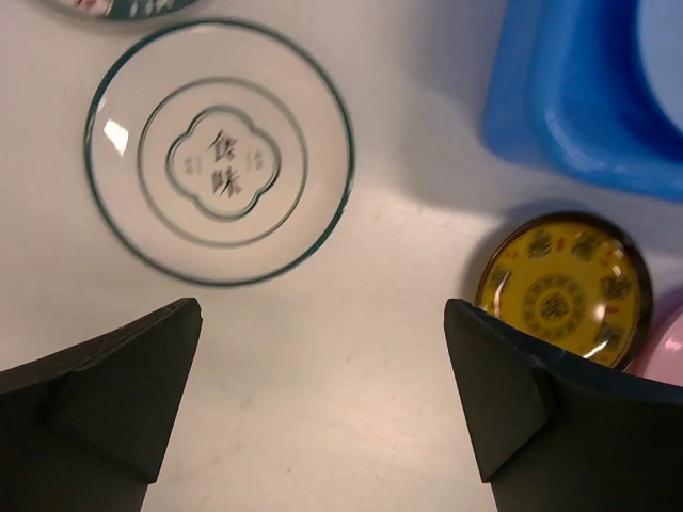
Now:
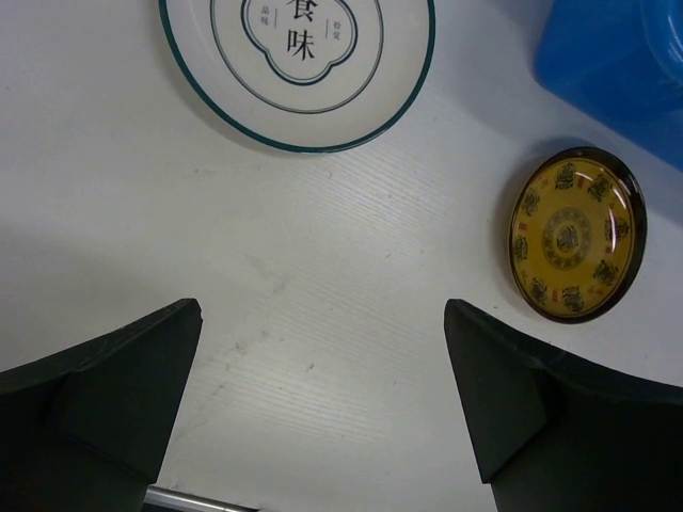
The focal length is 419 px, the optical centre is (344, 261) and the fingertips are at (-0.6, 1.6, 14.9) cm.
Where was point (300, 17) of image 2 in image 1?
[221, 158]
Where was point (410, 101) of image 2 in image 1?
[340, 212]
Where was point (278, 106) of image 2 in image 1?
[214, 245]
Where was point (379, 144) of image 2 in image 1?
[320, 256]
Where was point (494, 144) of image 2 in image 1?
[449, 227]
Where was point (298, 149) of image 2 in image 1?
[235, 284]
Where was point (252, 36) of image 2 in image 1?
[180, 186]
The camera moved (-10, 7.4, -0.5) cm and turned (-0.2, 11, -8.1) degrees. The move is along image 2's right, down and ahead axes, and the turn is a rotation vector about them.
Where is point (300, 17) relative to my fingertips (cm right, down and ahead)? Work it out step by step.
Match in image 1: (221, 158)
Lens distortion: small
Corrected for the turn = (221, 158) rotated by (0.2, -11, 8.1) degrees = (145, 125)
Parallax in x = 145 - 300 = -155 px
Pixels from centre = 145 - 344 = -199 px
Depth = (focal length * move right - pixels from centre * move ahead) / parallax = (419 * (-10) - (-199) * (-0.5)) / (-155) = (-4190 - 99.5) / (-155) = -4289.5 / (-155) = 27.7 cm
Right of the camera ~ -2.9 cm
Down from the camera ~ -16.4 cm
Offset = (right, down, depth) - fingertips = (-2.9, -16.4, 27.7) - (-0.6, 1.6, 14.9) = (-2.3, -18.0, 12.8) cm
Between the fingers? no
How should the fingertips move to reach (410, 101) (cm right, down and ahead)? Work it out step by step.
Match in image 1: (340, 212)
Lens distortion: small
Corrected for the turn = (340, 212) rotated by (0.2, -11, 8.1) degrees = (266, 204)
Parallax in x = 266 - 410 = -144 px
Pixels from centre = 266 - 344 = -78 px
Depth = (focal length * move right - pixels from centre * move ahead) / parallax = (419 * (-10) - (-78) * (-0.5)) / (-144) = (-4190 - 39) / (-144) = -4229 / (-144) = 29.4 cm
Right of the camera = (x - centre x) * depth / focal length = (410 - 344) * 29.4 / 419 = 4.6 cm
Down from the camera = (y - centre y) * depth / focal length = (101 - 261) * 29.4 / 419 = -11.2 cm
Offset = (right, down, depth) - fingertips = (4.6, -11.2, 29.4) - (-0.6, 1.6, 14.9) = (5.2, -12.8, 14.5) cm
Between the fingers? no
